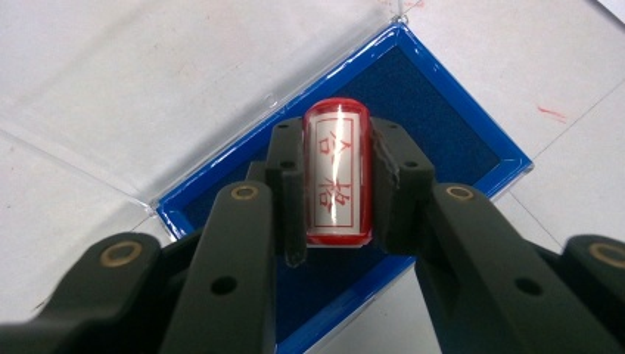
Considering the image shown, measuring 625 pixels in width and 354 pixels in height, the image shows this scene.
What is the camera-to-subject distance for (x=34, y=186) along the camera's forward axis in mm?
151

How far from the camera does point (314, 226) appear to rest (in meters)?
0.10

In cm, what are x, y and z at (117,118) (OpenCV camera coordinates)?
(-9.5, -2.8, 15.4)

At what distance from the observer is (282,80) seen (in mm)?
154

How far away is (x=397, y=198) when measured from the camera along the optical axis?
0.274 ft

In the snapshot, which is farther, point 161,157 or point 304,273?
point 161,157

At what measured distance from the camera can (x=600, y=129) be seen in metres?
0.14

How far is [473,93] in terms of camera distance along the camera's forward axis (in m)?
0.15

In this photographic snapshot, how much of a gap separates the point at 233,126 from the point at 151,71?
51 millimetres

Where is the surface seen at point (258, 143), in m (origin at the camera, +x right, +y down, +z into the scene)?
(-0.023, -0.014, 0.135)

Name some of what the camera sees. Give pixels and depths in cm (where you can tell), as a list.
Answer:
- white label bearing red characters (336, 176): 10.1 cm
- clear plastic lid (183, 81)

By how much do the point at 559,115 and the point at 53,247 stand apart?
0.792 ft

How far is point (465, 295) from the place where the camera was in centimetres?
6.1

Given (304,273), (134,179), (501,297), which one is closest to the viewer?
(501,297)

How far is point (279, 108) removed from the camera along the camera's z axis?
135 millimetres

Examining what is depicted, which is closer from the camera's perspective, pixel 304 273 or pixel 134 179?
pixel 304 273

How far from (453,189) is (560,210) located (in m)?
0.10

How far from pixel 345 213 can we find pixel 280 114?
5.6 cm
